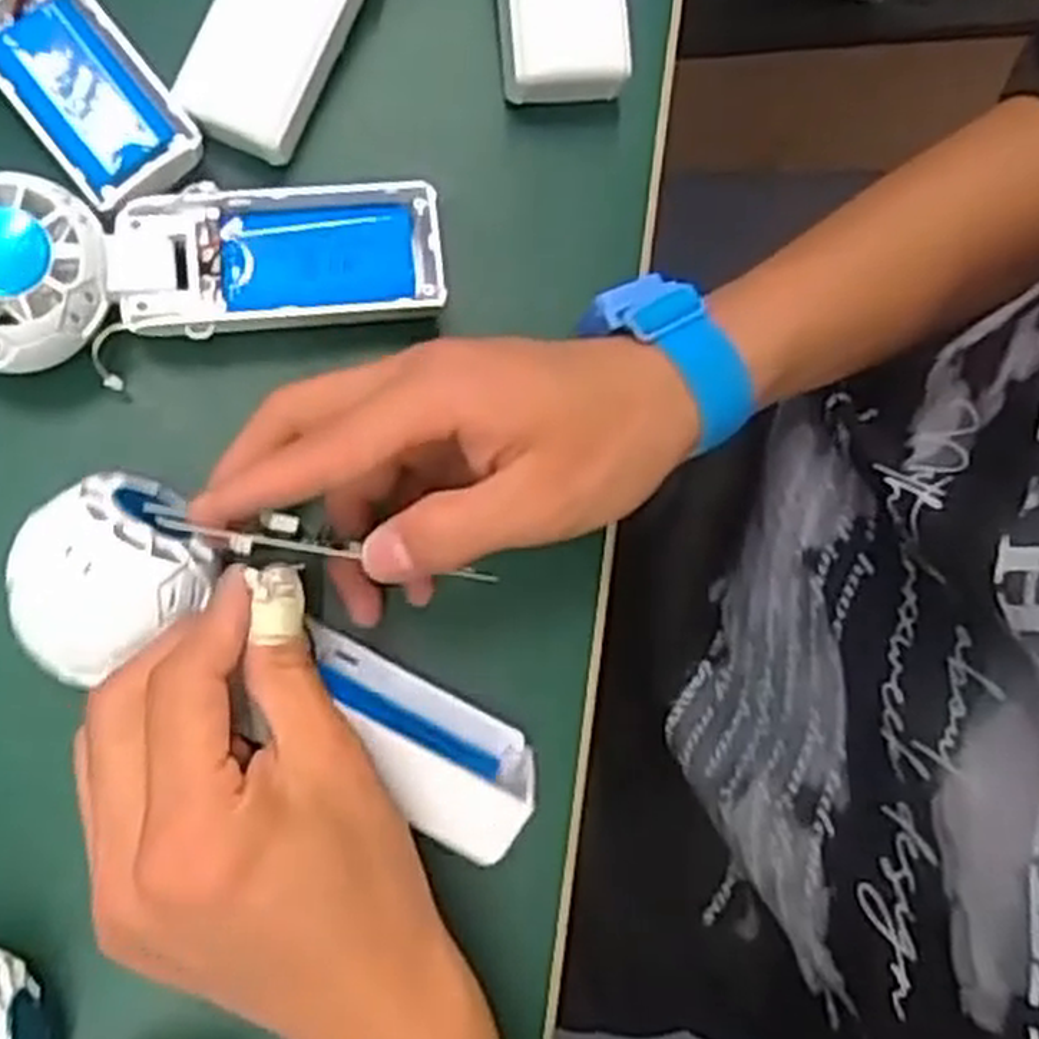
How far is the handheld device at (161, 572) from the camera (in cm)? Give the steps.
Edges: (23, 524), (511, 848)
Actual size ≈ 18.3 cm
Size in pixels = √((511 - 23)² + (848 - 524)²) = 586 px
Focal length ≈ 1100 px
Depth = focal length · actual size / size in pixels = 1100 · 18.3 / 586 = 34.4 cm
